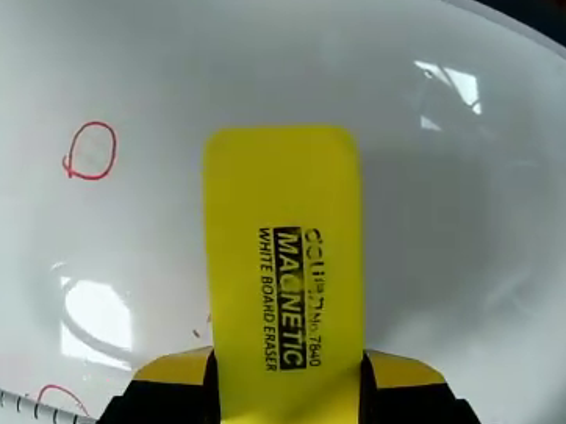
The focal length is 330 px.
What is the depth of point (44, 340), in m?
0.139
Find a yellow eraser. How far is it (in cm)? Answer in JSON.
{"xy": [283, 186], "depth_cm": 9.5}
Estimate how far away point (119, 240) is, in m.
0.150
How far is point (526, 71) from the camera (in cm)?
18.2
